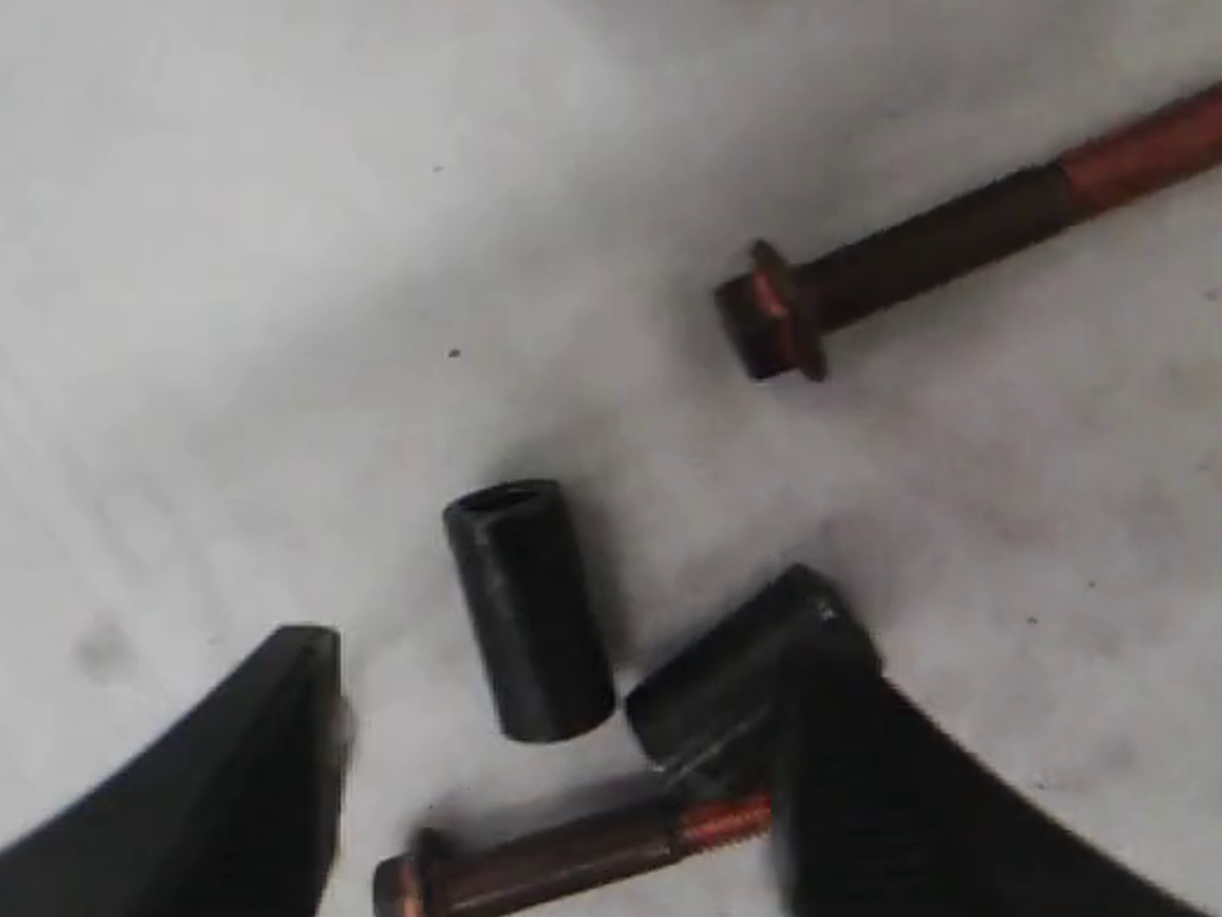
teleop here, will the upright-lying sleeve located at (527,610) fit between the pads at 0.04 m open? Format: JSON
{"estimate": true}
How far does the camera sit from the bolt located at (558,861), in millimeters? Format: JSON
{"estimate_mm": 176}
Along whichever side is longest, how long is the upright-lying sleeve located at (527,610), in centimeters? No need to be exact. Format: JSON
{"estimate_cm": 4}
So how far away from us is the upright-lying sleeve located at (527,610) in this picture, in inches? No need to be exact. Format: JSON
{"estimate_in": 6}
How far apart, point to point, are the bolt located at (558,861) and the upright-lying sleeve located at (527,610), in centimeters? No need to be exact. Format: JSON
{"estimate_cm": 4}
